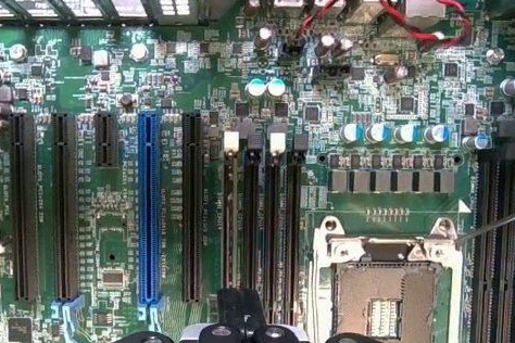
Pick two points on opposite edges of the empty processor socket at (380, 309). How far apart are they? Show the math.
Actual size: about 4.8 cm
Opposite edges: (337, 308), (433, 311)
Size in the image = sqrt((433 - 337)^2 + (311 - 308)^2) = 96 px
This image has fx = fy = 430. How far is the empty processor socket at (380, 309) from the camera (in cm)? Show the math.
Depth = focal length * actual size / size in the image = 430 * 4.8 / 96 = 21.5 cm
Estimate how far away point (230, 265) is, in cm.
21.0
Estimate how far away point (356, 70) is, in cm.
20.5
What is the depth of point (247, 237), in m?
0.208
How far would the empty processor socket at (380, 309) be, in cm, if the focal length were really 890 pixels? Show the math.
Depth = focal length * actual size / size in the image = 890 * 4.8 / 96 = 44.5 cm
